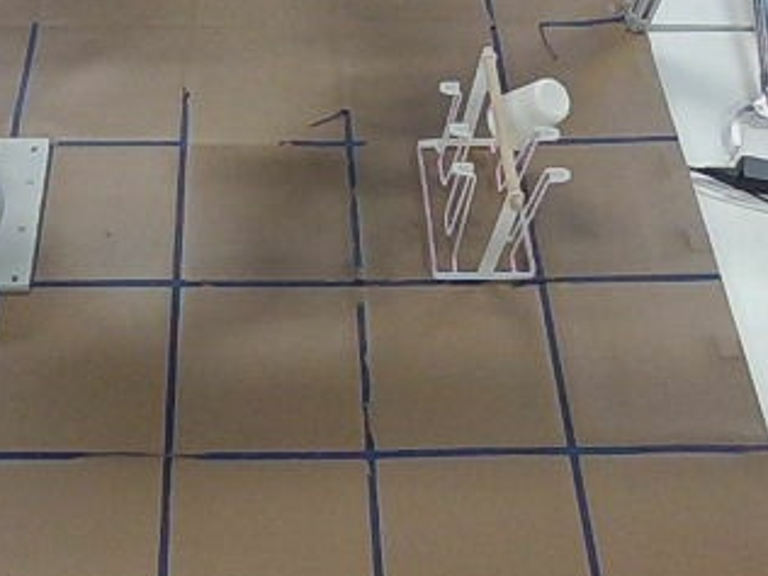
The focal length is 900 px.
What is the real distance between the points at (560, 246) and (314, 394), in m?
0.399
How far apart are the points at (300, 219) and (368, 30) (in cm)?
38.6
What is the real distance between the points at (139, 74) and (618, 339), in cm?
78.8
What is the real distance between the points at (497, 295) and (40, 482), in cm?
61.8
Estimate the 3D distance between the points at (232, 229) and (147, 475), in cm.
36.2
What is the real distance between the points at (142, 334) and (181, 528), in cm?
26.3
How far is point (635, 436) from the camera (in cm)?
106.6
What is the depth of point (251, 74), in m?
1.364
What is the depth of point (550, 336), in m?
1.136
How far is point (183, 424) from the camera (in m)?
1.083
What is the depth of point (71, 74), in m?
1.366
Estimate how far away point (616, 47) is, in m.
1.383
